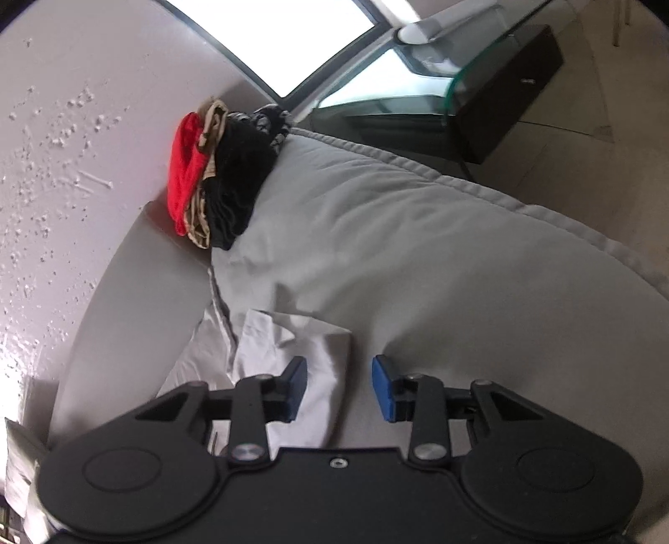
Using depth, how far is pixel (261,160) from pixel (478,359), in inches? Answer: 15.4 in.
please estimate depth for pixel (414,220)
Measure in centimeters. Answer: 19.3 cm.
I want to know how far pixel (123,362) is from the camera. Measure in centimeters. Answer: 56.2 cm.
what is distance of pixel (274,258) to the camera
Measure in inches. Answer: 11.8 in.
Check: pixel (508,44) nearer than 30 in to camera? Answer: Yep.
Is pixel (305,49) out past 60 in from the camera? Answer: Nope.
